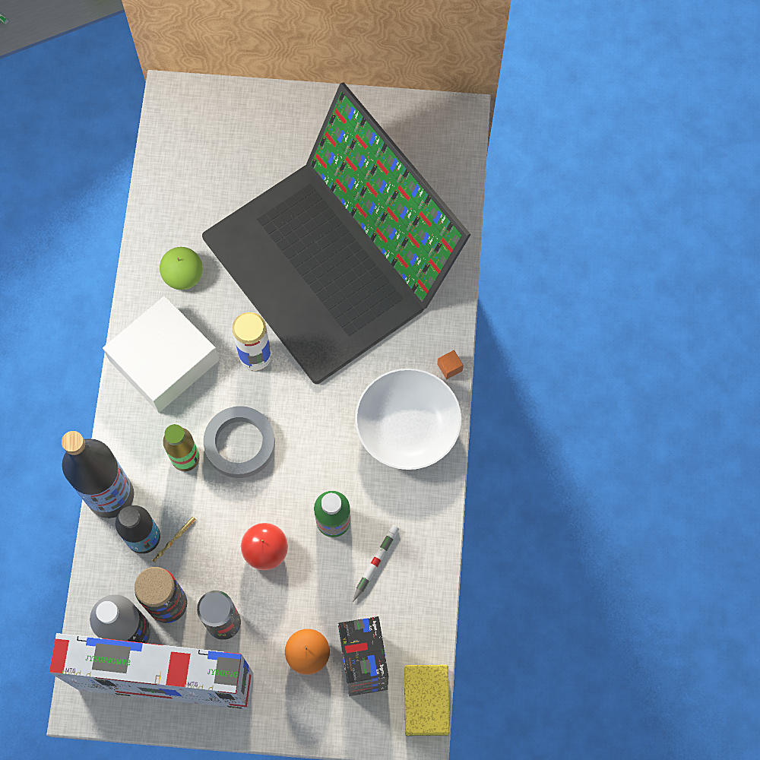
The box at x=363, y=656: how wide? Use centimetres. 6 centimeters.
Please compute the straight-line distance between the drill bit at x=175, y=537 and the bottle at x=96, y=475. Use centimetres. 22 centimeters.
